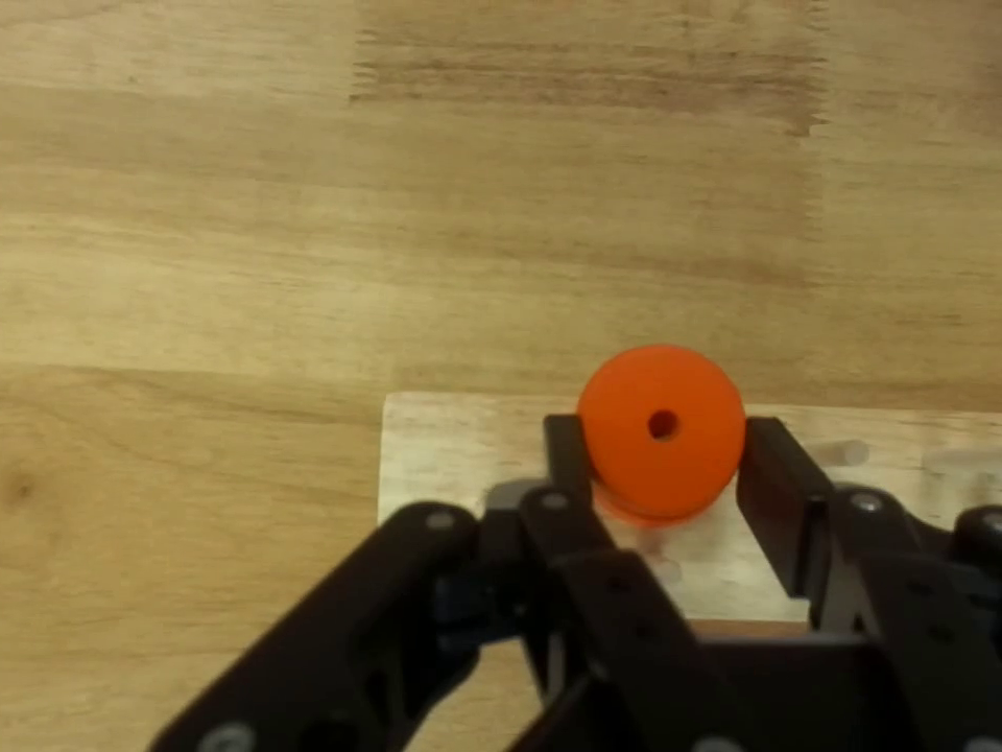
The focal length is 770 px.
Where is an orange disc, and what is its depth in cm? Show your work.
Pixel: (662, 471)
Opposite edges: (646, 345), (684, 522)
Size in pixels = sqrt((684 - 646)**2 + (522 - 345)**2) = 181 px
Real size ~ 3.8 cm
Distance = focal length * real size / size in pixels = 770 * 3.8 / 181 = 16.2 cm
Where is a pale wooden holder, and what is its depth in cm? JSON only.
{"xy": [435, 449], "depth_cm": 20.0}
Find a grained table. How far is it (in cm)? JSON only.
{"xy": [165, 262], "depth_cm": 20.4}
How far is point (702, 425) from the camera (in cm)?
15.9
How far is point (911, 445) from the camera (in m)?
0.205
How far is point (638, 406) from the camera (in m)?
0.161
